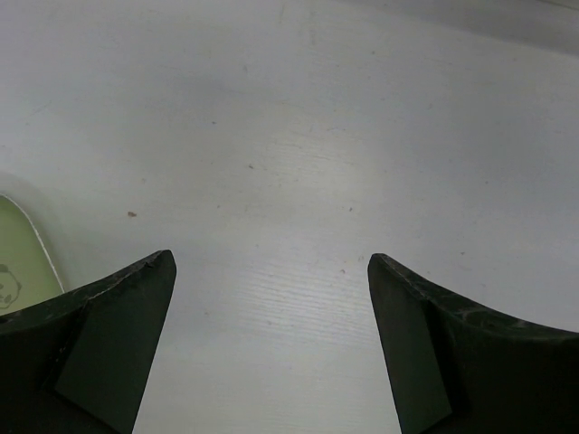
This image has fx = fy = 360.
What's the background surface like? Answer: A plain, light grey surface
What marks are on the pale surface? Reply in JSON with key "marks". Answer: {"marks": "small dark specks"}
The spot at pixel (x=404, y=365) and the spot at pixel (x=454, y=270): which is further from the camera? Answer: My answer is the spot at pixel (x=454, y=270).
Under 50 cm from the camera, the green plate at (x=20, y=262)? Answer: yes
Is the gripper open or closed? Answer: The gripper is open.
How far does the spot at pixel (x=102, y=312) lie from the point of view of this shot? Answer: It's 9.4 cm away.
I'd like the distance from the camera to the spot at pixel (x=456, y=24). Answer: Around 31.0 cm.
